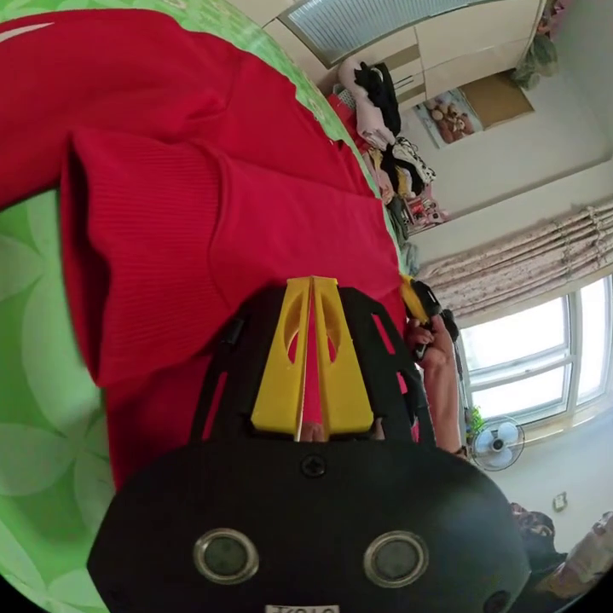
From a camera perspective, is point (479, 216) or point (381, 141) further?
point (479, 216)

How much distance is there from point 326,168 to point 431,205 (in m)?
2.403

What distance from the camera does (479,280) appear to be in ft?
6.355

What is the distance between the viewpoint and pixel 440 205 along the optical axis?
224.8 cm

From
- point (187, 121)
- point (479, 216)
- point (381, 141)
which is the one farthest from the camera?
point (479, 216)

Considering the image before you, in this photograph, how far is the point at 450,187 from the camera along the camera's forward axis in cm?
212.4

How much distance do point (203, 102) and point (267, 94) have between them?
0.852 feet

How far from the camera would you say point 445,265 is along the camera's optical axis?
217.7 centimetres

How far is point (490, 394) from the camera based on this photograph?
2.794 meters

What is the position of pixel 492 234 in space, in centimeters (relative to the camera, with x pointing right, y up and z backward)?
(192.6, 68.9, -195.7)

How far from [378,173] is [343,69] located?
95.8 centimetres

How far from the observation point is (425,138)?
6.693 ft

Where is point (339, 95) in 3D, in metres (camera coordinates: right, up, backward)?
(0.212, 1.282, -1.096)

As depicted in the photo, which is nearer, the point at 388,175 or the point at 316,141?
the point at 316,141

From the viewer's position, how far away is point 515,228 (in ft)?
5.922

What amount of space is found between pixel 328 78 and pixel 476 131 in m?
1.857

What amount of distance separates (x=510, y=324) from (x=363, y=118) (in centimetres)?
302.7

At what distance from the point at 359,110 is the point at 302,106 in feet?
3.176

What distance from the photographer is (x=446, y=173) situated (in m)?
2.090

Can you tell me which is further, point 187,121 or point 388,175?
point 388,175

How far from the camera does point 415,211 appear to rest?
7.605ft

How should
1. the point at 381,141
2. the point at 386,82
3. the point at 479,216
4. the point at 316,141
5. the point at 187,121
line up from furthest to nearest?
the point at 479,216 > the point at 381,141 > the point at 386,82 > the point at 316,141 > the point at 187,121

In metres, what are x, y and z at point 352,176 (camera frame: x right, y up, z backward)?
(0.132, 0.361, -0.603)
